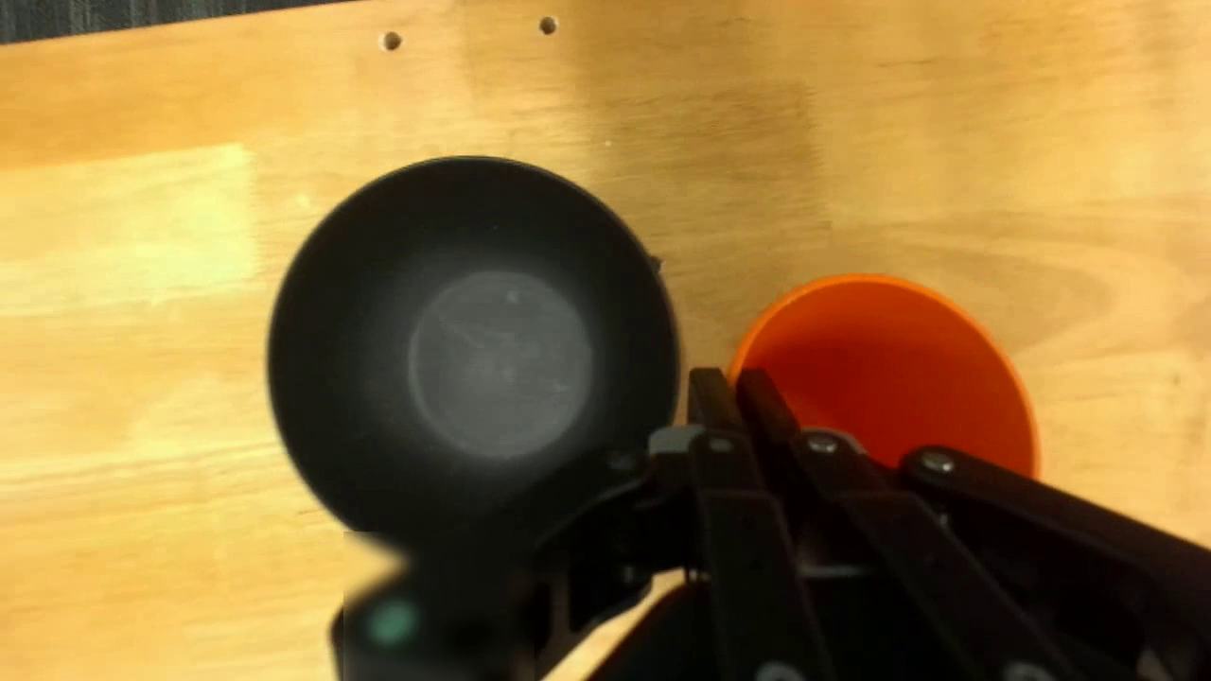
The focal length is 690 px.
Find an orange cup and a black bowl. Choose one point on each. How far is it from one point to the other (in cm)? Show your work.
Orange cup: pixel (889, 370), depth ≈ 20.1 cm
Black bowl: pixel (473, 334), depth ≈ 34.9 cm
Difference across the image ≈ 15.0 cm
Depth difference = 34.9 − 20.1 = 14.8 cm
Total distance = √(difference across the image² + depth difference²) = √(15.0² + 14.8²) = 21.1 cm
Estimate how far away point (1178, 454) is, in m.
0.333
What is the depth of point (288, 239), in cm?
35.9
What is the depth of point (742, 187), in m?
0.347
